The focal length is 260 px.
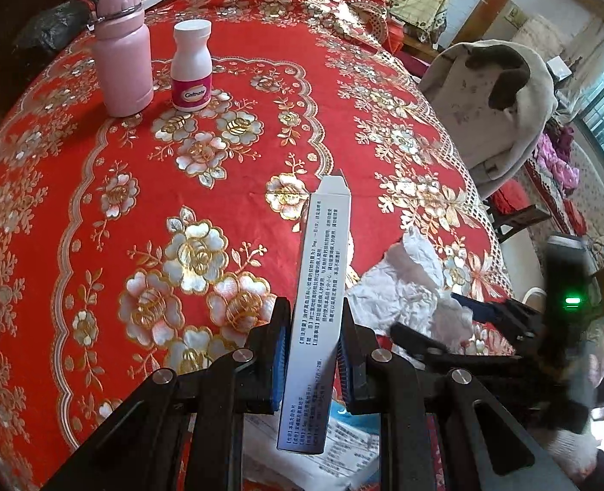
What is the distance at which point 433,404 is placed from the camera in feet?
0.196

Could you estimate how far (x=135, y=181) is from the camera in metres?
0.213

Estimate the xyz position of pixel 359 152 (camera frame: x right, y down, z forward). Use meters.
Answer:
(0.069, -0.113, 0.303)

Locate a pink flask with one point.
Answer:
[121,49]

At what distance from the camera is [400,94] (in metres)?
0.416

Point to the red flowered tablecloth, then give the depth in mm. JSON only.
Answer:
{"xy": [143, 203], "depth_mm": 207}

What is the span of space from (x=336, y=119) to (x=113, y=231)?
0.293 metres

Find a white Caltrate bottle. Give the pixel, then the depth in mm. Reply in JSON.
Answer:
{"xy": [192, 68], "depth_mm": 216}

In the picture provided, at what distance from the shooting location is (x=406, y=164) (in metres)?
0.320

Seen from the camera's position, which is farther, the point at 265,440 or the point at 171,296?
the point at 171,296

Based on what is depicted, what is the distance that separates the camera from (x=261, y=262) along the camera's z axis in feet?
0.705

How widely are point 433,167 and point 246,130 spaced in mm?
262

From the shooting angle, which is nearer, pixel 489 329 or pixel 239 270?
pixel 239 270

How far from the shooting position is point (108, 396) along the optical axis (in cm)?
13.5

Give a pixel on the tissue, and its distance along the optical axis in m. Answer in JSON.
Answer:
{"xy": [404, 280], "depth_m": 0.232}

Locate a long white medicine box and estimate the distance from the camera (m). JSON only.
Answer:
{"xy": [321, 289], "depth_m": 0.096}

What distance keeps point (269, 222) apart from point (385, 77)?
0.432m

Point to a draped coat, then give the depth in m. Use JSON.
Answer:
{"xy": [494, 104], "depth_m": 0.534}

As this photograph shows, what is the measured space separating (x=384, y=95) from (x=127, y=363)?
50.9 cm

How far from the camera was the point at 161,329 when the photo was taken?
6.75 inches

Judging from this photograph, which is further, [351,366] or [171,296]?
[171,296]

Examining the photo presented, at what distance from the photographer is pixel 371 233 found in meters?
0.255

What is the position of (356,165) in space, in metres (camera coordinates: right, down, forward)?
(0.062, -0.092, 0.292)
